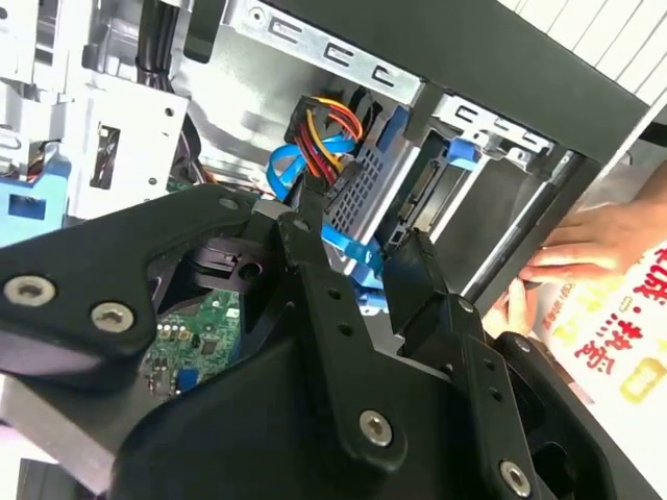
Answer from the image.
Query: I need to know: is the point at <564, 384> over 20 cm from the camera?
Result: no
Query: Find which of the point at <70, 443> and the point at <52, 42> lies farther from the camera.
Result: the point at <52, 42>
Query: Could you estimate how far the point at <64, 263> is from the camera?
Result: 6.7 cm
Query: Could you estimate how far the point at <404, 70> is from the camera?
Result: 16.6 cm
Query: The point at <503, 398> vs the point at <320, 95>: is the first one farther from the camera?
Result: no
